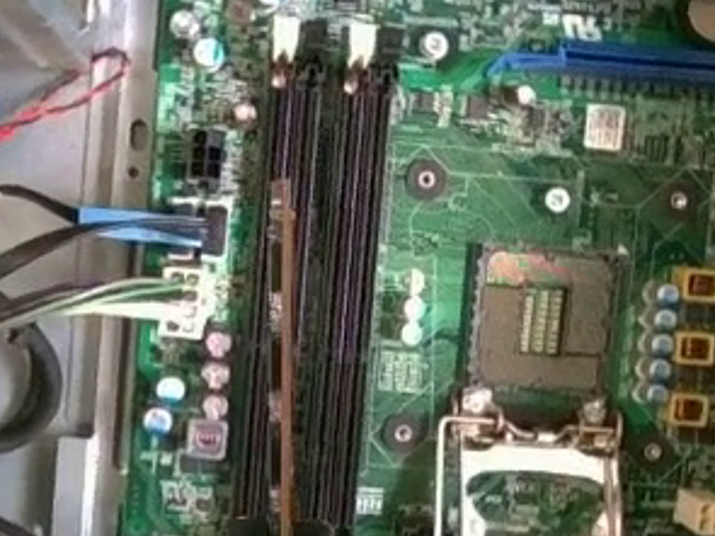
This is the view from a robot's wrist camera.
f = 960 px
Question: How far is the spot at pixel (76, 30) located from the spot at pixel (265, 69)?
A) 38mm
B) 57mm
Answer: B

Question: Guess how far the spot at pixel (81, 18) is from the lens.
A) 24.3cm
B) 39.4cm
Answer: A

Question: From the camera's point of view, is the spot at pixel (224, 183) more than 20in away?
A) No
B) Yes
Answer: A

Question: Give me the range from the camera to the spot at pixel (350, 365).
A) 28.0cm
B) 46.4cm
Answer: A

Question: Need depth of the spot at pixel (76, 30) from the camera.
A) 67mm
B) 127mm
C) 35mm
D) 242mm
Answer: D

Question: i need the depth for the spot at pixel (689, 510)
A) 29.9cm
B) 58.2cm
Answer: A

